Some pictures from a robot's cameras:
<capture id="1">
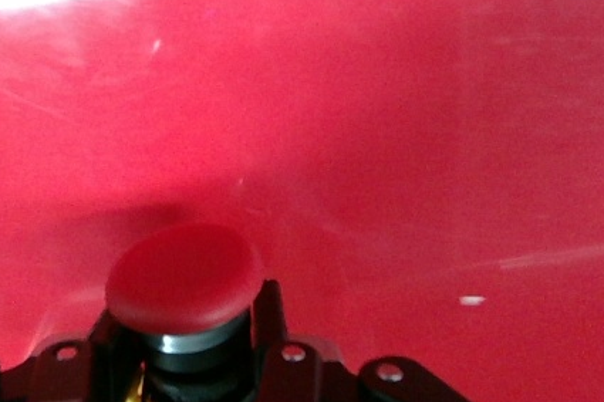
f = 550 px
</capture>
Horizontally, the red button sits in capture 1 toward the left.
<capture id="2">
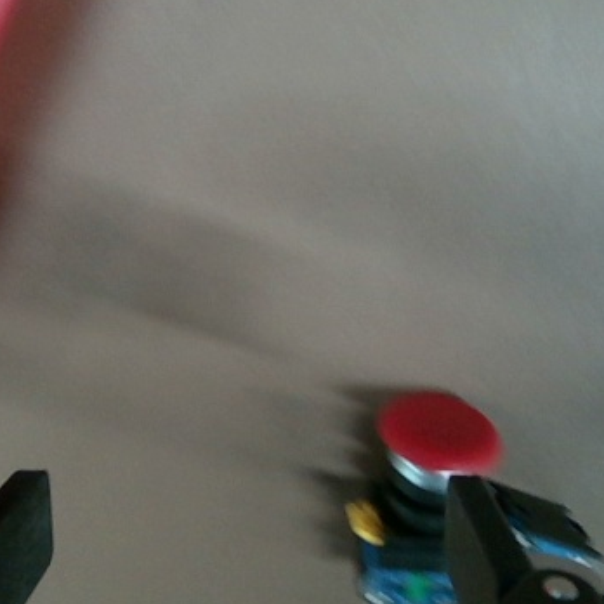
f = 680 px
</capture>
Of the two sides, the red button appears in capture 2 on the right.
